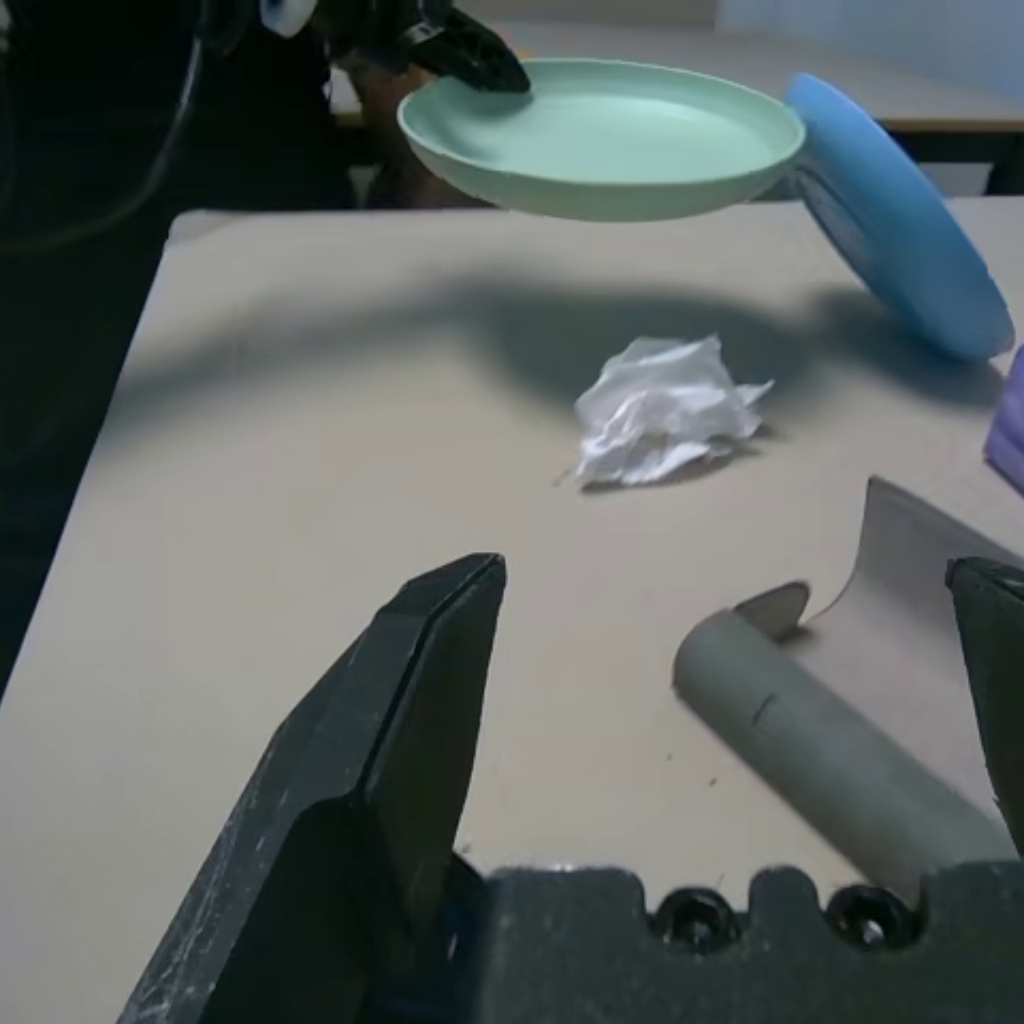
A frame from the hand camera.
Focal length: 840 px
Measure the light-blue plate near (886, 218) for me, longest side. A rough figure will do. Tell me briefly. About 17 cm.
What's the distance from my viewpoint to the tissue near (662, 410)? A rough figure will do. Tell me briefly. Maybe 36 cm.
